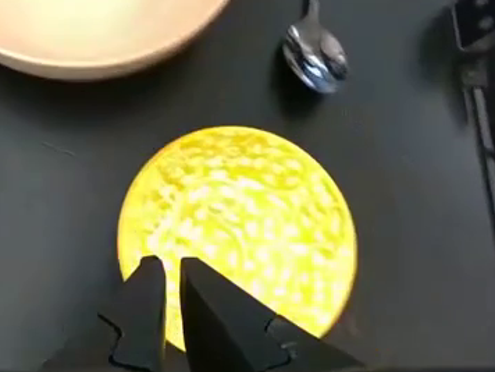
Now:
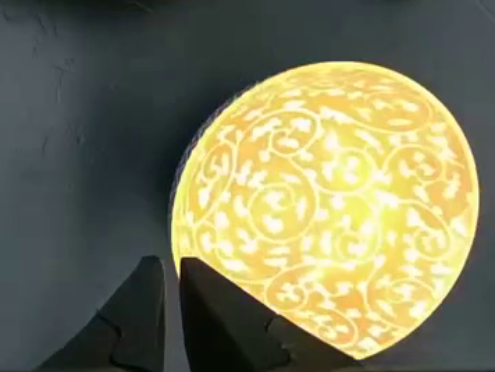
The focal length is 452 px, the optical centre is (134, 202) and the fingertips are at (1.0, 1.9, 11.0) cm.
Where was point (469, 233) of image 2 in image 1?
[351, 255]
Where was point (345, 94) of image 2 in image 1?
[251, 161]
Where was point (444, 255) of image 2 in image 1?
[338, 277]
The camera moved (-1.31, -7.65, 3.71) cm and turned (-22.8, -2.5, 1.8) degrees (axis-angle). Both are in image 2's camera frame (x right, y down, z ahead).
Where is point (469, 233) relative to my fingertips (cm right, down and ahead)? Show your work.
Same point in image 1: (351, 255)
Lens distortion: small
Without the rotation = (351, 255) rotated by (22.8, 2.5, -1.8) degrees = (383, 63)
Parallax in y = 63 − 233 = -170 px
Pixels from centre = 63 − 202 = -139 px
Depth = (focal length × move down − pixels from centre × move ahead) ÷ parallax = (452 × (-7.65) − (-139) × 3.71) ÷ (-170) = (-3457.8 − (-515.69)) ÷ (-170) = -2942.11 ÷ (-170) = 17.3 cm
Right of the camera ≈ 13.0 cm
Down from the camera ≈ 1.2 cm
From the fingertips = (right, down, depth) − fingertips = (13.0, 1.2, 17.3) − (1.0, 1.9, 11.0) = (12.0, -0.7, 6.3) cm
Is that point where the fingertips would close? no
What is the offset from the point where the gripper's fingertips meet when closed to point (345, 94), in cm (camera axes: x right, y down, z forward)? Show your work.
Same point in image 1: (251, 161)
Lens distortion: small
Without the rotation = (251, 161) rotated by (22.8, 2.5, -1.8) degrees = (285, -45)
Parallax in y = -45 − 94 = -139 px
Pixels from centre = -45 − 202 = -247 px
Depth = (focal length × move down − pixels from centre × move ahead) ÷ parallax = (452 × (-7.65) − (-247) × 3.71) ÷ (-139) = (-3457.8 − (-916.37)) ÷ (-139) = -2541.43 ÷ (-139) = 18.3 cm
Right of the camera = (x − centre x) × depth ÷ focal length = (345 − 134) × 18.3 ÷ 452 = 8.5 cm
Down from the camera = (y − centre y) × depth ÷ focal length = (94 − 202) × 18.3 ÷ 452 = -4.4 cm
From the fingertips = (right, down, depth) − fingertips = (8.5, -4.4, 18.3) − (1.0, 1.9, 11.0) = (7.5, -6.3, 7.3) cm
Is that point where the fingertips would close? no
